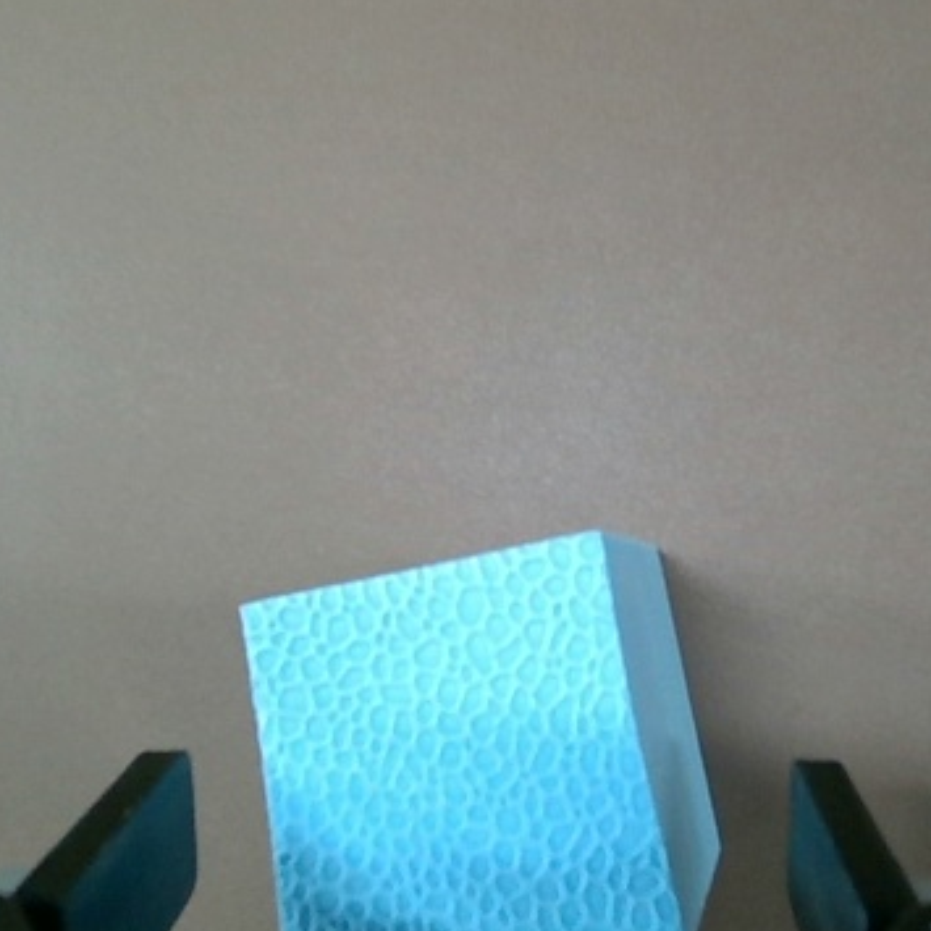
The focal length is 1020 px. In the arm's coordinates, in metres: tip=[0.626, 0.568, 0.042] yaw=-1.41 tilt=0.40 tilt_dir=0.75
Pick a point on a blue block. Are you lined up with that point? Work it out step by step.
Blue block: at (489, 780)
Spot straight below the gripper: (500, 780)
Offset right in the picture ≈ 0.003 m
Offset up in the picture ≈ 0.002 m
Picture right, in the arm's axes = (cos(yaw), sin(yaw)) = (cos(-1.41), sin(-1.41)) = (0.160, -0.987)
Picture up, in the arm's axes = (-sin(yaw), cos(yaw)) = (0.987, 0.160)
Move = offset right × picture right + offset up × picture up = 0.003 × (0.160, -0.987) + 0.002 × (0.987, 0.160) = (0.002, -0.003) m
Target = tip + move = (0.626, 0.568) + (0.002, -0.003) = (0.628, 0.565) m
Length of the move = √(0.002² + (-0.003)²) = 0.004 m
Lined up (within 0.02 m)? 0.004 < 0.02, so yes
